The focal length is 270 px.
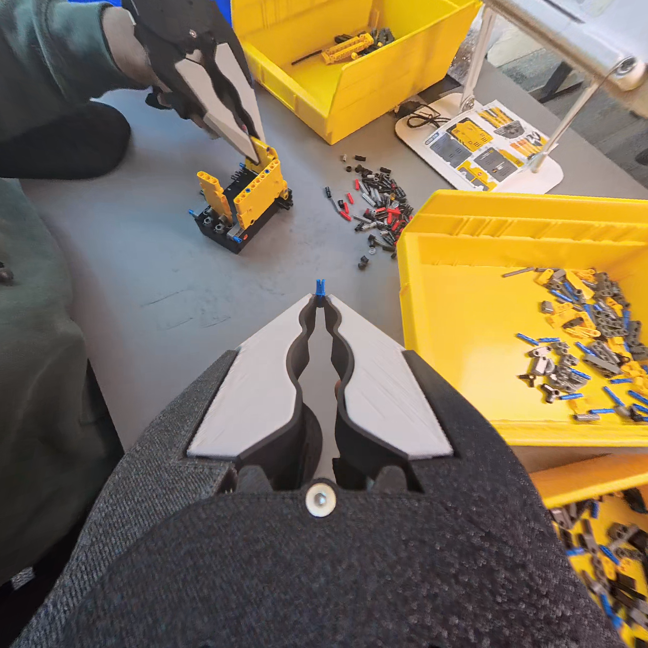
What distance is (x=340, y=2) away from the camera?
44.4 cm

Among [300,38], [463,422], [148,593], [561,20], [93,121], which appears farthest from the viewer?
[300,38]

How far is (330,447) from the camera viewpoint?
26.3 cm

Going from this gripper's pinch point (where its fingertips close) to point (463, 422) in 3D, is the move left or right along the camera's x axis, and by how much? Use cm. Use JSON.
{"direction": "right", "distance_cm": 3.6}

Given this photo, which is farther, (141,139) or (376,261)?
(141,139)

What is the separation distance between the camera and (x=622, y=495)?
0.838 ft

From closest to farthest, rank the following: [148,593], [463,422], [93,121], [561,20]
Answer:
[148,593], [463,422], [561,20], [93,121]

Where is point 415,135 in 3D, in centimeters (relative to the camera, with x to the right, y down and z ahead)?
(13.9, -28.6, 41.2)

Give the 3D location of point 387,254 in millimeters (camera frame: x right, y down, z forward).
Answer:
(80, -87, 342)

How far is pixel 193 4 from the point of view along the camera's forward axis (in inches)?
9.75

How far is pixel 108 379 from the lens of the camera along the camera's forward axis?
0.272 metres

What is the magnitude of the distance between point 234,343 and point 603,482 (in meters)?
0.310

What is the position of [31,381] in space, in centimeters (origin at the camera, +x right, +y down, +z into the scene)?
(-22.7, 4.5, 21.1)

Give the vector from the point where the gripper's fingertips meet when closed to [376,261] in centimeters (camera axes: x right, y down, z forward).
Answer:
(6.5, -6.3, 18.5)

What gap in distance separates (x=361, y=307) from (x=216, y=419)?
259 mm

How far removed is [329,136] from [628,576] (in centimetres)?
56.4

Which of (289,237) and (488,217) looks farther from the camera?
(289,237)

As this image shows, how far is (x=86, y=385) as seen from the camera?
0.876ft

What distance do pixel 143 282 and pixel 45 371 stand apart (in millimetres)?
125

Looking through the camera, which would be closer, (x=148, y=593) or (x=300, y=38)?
(x=148, y=593)

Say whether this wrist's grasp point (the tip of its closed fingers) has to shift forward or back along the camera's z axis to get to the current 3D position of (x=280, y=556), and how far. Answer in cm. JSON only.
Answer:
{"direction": "back", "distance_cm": 10.8}

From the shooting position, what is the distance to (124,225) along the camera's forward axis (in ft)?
1.093

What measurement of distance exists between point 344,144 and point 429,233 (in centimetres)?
21.8

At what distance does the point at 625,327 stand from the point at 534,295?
4.11 inches

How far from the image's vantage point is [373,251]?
33.9 centimetres

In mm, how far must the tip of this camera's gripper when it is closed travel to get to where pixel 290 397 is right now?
84

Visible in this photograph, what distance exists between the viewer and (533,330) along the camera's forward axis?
1.026ft
